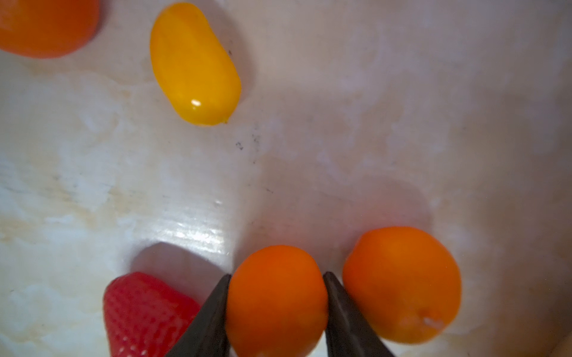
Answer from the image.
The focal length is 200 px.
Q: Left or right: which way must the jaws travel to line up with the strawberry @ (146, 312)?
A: It's left for the strawberry @ (146, 312).
